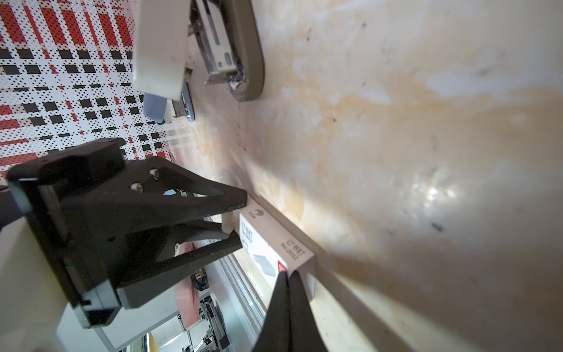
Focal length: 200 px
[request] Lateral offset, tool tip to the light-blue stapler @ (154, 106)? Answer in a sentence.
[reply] In the left-right direction, the light-blue stapler @ (154, 106) is displaced from the claw by 0.133 m left.
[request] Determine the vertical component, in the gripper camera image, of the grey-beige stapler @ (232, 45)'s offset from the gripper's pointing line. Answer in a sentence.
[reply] The up/down move of the end effector in its own frame that lines it up with the grey-beige stapler @ (232, 45) is 0.095 m up.
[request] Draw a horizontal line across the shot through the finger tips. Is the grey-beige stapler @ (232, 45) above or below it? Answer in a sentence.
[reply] The grey-beige stapler @ (232, 45) appears above the finger tips in the shot.
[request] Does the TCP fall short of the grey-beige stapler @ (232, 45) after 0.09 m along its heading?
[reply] no
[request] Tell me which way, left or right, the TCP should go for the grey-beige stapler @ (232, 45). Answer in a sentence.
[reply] The lateral correction needed for the grey-beige stapler @ (232, 45) is to the left.
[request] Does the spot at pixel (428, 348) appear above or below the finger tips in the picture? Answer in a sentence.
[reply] The spot at pixel (428, 348) appears below the finger tips in the picture.
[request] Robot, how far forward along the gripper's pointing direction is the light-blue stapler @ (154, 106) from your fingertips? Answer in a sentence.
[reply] To be level with the light-blue stapler @ (154, 106), the gripper must still advance 0.150 m.
